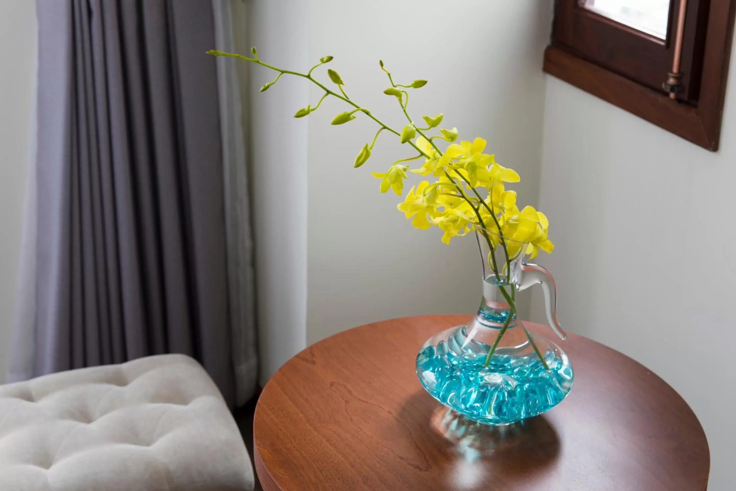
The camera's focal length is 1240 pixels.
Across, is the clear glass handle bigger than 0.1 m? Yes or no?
No

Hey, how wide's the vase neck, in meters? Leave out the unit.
0.05

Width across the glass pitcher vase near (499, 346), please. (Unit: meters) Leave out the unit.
0.18

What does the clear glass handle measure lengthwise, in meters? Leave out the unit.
0.11

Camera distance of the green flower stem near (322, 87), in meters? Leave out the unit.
1.51

